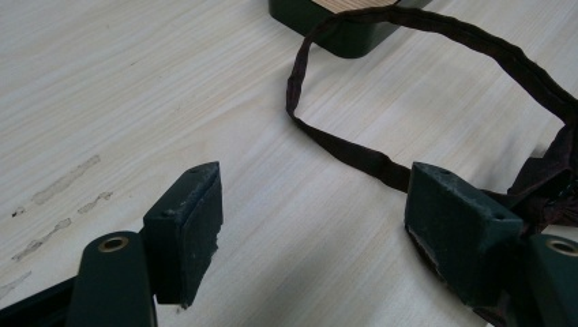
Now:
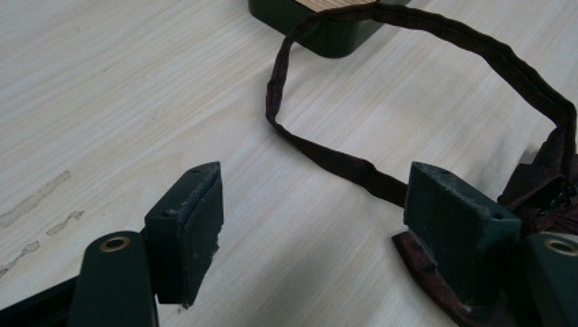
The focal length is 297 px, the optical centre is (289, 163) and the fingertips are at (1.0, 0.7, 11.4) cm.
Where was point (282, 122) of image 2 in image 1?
[300, 116]
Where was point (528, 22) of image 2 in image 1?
[538, 29]
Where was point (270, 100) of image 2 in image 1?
[290, 94]
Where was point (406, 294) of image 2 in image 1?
[419, 279]
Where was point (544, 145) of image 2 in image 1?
[553, 143]
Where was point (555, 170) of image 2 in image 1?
[563, 163]
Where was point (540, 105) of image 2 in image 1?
[549, 104]
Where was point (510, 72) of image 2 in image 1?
[520, 73]
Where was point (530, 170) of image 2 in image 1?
[540, 163]
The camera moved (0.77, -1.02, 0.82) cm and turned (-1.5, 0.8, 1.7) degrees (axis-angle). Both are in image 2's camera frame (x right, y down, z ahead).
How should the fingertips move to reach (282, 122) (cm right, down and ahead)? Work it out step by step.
In image 1: (300, 116)
Lens distortion: small
Without the rotation = (300, 116) rotated by (1.5, -0.8, -1.7) degrees = (294, 108)
Shift in y = 108 - 122 = -14 px
Pixels from centre = 108 - 163 = -55 px
Depth = (focal length * move down - pixels from centre * move ahead) / shift = (297 * (-1.02) - (-55) * 0.82) / (-14) = (-302.94 - (-45.1)) / (-14) = -257.84 / (-14) = 18.4 cm
Right of the camera = (x - centre x) * depth / focal length = (282 - 289) * 18.4 / 297 = -0.4 cm
Down from the camera = (y - centre y) * depth / focal length = (122 - 163) * 18.4 / 297 = -2.5 cm
Offset = (right, down, depth) - fingertips = (-0.4, -2.5, 18.4) - (1.0, 0.7, 11.4) = (-1.4, -3.2, 7.0) cm
If I closed now, would that point be between the fingertips? no
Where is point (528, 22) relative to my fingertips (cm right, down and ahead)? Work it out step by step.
In image 1: (538, 29)
Lens distortion: small
Without the rotation = (538, 29) rotated by (1.5, -0.8, -1.7) degrees = (530, 14)
Shift in y = 14 - 22 = -8 px, too small to triangulate
Estimated depth ~ 22.8 cm
Right of the camera ~ 18.5 cm
Down from the camera ~ -11.0 cm
Offset = (right, down, depth) - fingertips = (18.5, -11.0, 22.8) - (1.0, 0.7, 11.4) = (17.5, -11.7, 11.4) cm
If I closed now, would that point be between the fingertips? no
